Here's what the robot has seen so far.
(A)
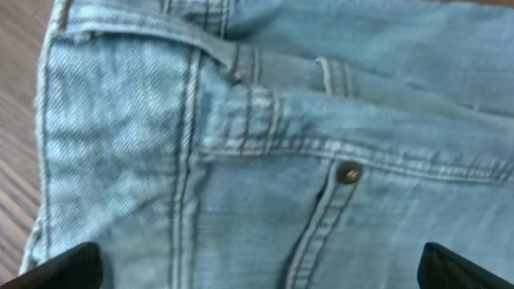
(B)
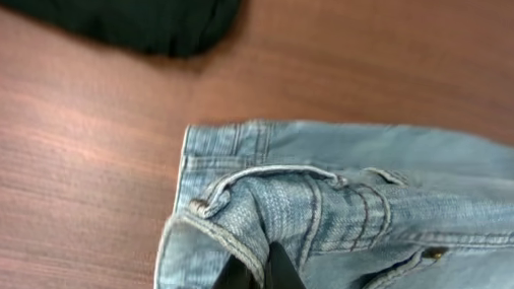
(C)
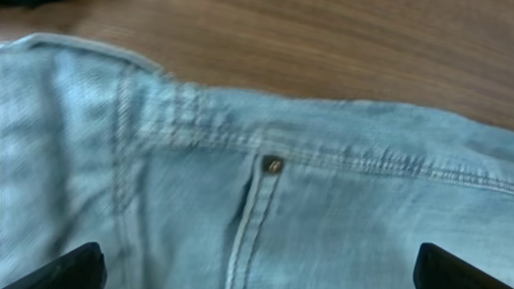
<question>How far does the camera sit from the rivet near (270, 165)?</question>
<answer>190 millimetres</answer>
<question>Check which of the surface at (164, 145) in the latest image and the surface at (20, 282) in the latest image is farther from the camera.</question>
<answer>the surface at (164, 145) in the latest image</answer>
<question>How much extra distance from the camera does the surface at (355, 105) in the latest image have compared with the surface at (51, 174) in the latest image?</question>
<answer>54 millimetres</answer>
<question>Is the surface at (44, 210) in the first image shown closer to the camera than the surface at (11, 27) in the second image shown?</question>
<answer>yep</answer>
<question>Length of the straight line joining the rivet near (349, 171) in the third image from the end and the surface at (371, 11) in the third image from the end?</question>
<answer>87 millimetres</answer>
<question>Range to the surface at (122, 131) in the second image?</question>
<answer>260 millimetres</answer>
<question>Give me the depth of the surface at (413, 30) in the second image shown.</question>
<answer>319 millimetres</answer>
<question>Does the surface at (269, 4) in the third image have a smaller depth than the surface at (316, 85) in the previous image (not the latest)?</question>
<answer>yep</answer>
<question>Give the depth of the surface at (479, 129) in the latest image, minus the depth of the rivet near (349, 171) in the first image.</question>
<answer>76 millimetres</answer>
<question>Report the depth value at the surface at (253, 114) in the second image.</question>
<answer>278 millimetres</answer>
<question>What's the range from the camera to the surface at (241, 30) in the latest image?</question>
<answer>193 millimetres</answer>
